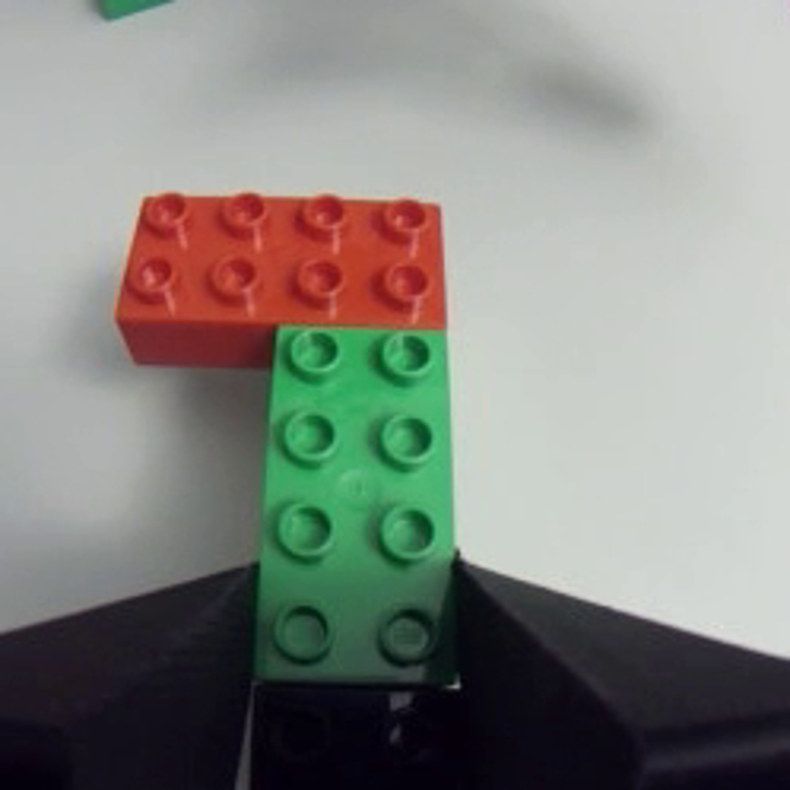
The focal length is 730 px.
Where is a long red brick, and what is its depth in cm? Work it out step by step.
Pixel: (283, 261)
Endpoints: (122, 279), (442, 279)
Span in the image = 442 − 122 = 320 px
Actual span ≈ 6.3 cm
Depth = focal length × actual span / span in the image = 730 × 6.3 / 320 = 14.4 cm
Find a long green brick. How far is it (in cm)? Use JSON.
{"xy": [353, 480], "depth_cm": 12.3}
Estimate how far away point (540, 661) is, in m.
0.067
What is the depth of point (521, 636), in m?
0.075
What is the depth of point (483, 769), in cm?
8.9
